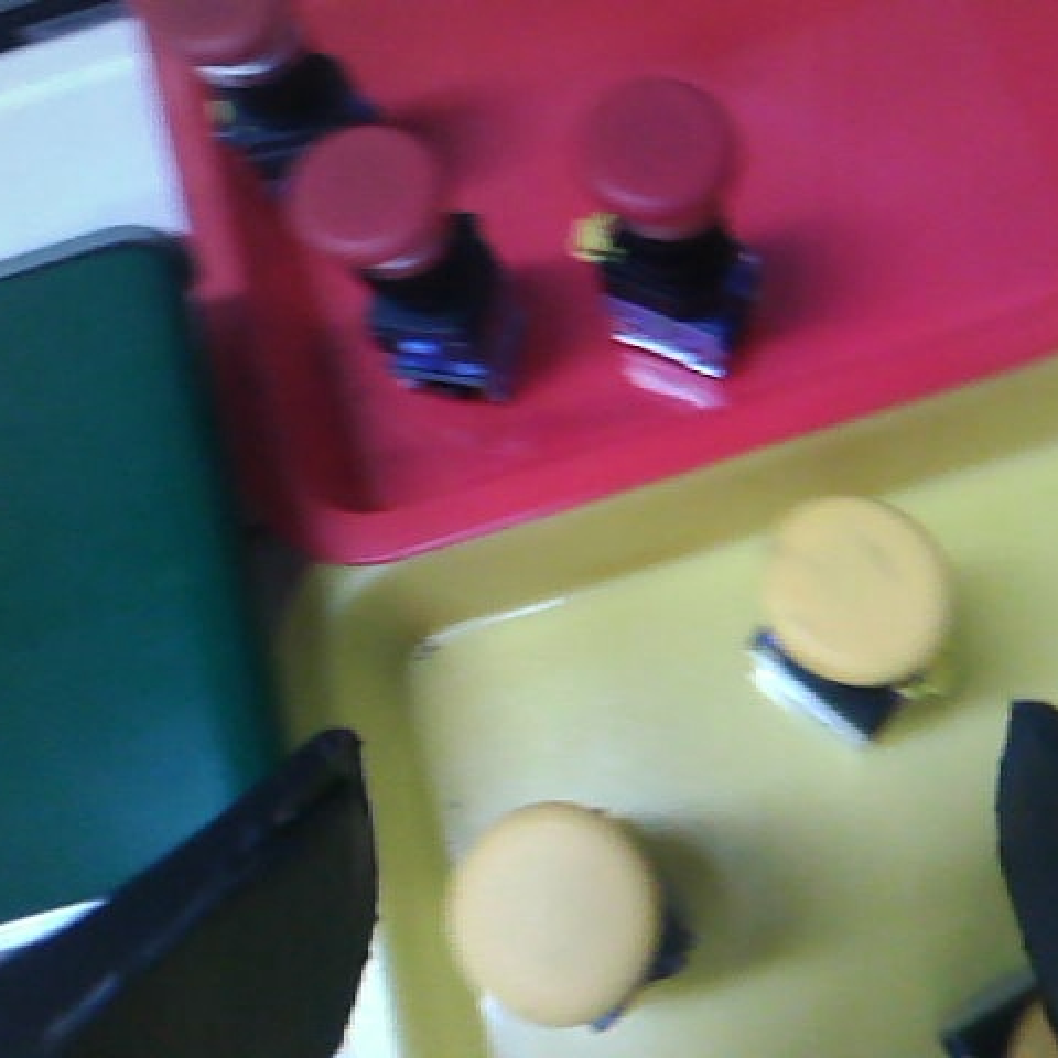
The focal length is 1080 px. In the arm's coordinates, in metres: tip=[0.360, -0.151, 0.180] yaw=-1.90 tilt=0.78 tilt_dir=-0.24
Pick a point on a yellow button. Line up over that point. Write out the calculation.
Yellow button: pixel (554, 913)
Spot straight below the gripper: (759, 908)
Gap right in the image ≈ -0.034 m
Gap up in the image ≈ -0.005 m
Image right, in the arm's axes = (cos(yaw), sin(yaw)) = (cos(-1.90), sin(-1.90)) = (-0.323, -0.946)
Image up, in the arm's axes = (-sin(yaw), cos(yaw)) = (0.946, -0.323)
Move = gap right × image right + gap up × image up = -0.034 × (-0.323, -0.946) + (-0.005) × (0.946, -0.323) = (0.006, 0.034) m
New position = tip + move = (0.360, -0.151) + (0.006, 0.034) = (0.366, -0.117) m
Distance to move = √(0.006² + 0.034²) = 0.035 m
Lined up already (within 0.02 m)? 0.035 ≥ 0.02, so no
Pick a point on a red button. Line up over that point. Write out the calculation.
Red button: pixel (657, 142)
Spot straight below the gripper: (759, 908)
Gap right in the image ≈ -0.011 m
Gap up in the image ≈ 0.160 m
Image right, in the arm's axes = (cos(yaw), sin(yaw)) = (cos(-1.90), sin(-1.90)) = (-0.323, -0.946)
Image up, in the arm's axes = (-sin(yaw), cos(yaw)) = (0.946, -0.323)
Move = gap right × image right + gap up × image up = -0.011 × (-0.323, -0.946) + 0.160 × (0.946, -0.323) = (0.155, -0.041) m
New position = tip + move = (0.360, -0.151) + (0.155, -0.041) = (0.515, -0.192) m
Distance to move = √(0.155² + (-0.041)²) = 0.160 m
Lined up already (within 0.02 m)? 0.160 ≥ 0.02, so no
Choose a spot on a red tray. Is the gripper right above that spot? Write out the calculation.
Red tray: pixel (984, 186)
Spot straight below the gripper: (759, 908)
Gap right in the image ≈ 0.079 m
Gap up in the image ≈ 0.202 m
Image right, in the arm's axes = (cos(yaw), sin(yaw)) = (cos(-1.90), sin(-1.90)) = (-0.323, -0.946)
Image up, in the arm's axes = (-sin(yaw), cos(yaw)) = (0.946, -0.323)
Move = gap right × image right + gap up × image up = 0.079 × (-0.323, -0.946) + 0.202 × (0.946, -0.323) = (0.166, -0.140) m
New position = tip + move = (0.360, -0.151) + (0.166, -0.140) = (0.526, -0.291) m
Distance to move = √(0.166² + (-0.140)²) = 0.217 m
Lined up (within 0.02 m)? 0.217 ≥ 0.02, so no
